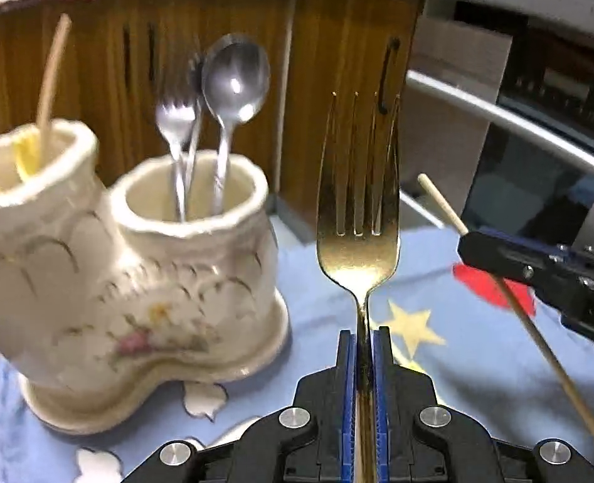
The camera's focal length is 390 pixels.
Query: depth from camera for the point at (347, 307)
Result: 28.5 centimetres
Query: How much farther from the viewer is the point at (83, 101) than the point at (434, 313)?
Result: 51.8 centimetres
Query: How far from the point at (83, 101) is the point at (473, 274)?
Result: 92.4 centimetres
